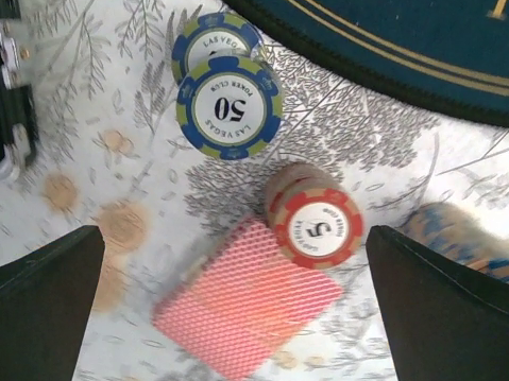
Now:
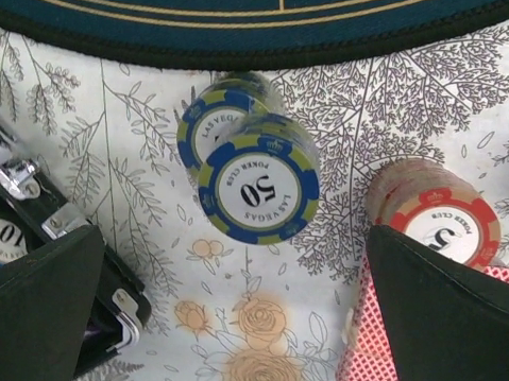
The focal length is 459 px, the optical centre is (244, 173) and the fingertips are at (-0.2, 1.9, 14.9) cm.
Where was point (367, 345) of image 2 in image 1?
[201, 290]
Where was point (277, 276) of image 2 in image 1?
[160, 200]
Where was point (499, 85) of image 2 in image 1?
[406, 155]
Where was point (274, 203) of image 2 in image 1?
[235, 126]
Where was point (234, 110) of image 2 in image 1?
[240, 41]
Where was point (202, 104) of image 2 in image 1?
[221, 19]
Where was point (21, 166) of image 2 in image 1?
out of view
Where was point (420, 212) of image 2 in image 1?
[318, 201]
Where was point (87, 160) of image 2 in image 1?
[64, 0]
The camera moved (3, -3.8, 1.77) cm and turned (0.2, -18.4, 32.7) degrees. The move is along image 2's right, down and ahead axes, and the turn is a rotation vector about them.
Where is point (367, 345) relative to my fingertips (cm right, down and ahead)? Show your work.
Match in image 1: (201, 290)
Lens distortion: small
With the camera's turn undone = (201, 290) rotated by (-0.2, 18.4, -32.7) degrees = (417, 259)
Parallax in y = 259 - 345 = -86 px
Pixels from centre = 259 - 173 = 86 px
Depth = (focal length * move down - pixels from centre * move ahead) / parallax = (459 * (-3.8) - 86 * 1.77) / (-86) = (-1744.2 - 152.22) / (-86) = -1896.42 / (-86) = 22.1 cm
Right of the camera = (x - centre x) * depth / focal length = (367 - 244) * 22.1 / 459 = 5.9 cm
Down from the camera = (y - centre y) * depth / focal length = (345 - 173) * 22.1 / 459 = 8.3 cm
From the fingertips = (right, down, depth) - fingertips = (5.9, 8.3, 22.1) - (-0.2, 1.9, 14.9) = (6.1, 6.4, 7.2) cm
If I closed now, would that point be between the fingertips? no
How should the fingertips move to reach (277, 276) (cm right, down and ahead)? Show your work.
Match in image 1: (160, 200)
Lens distortion: small
With the camera's turn undone = (160, 200) rotated by (-0.2, 18.4, -32.7) degrees = (329, 201)
Parallax in y = 201 - 276 = -75 px
Pixels from centre = 201 - 173 = 28 px
Depth = (focal length * move down - pixels from centre * move ahead) / parallax = (459 * (-3.8) - 28 * 1.77) / (-75) = (-1744.2 - 49.56) / (-75) = -1793.76 / (-75) = 23.9 cm
Right of the camera = (x - centre x) * depth / focal length = (277 - 244) * 23.9 / 459 = 1.7 cm
Down from the camera = (y - centre y) * depth / focal length = (276 - 173) * 23.9 / 459 = 5.4 cm
From the fingertips = (right, down, depth) - fingertips = (1.7, 5.4, 23.9) - (-0.2, 1.9, 14.9) = (1.9, 3.5, 9.0) cm
If I closed now, would that point be between the fingertips? no
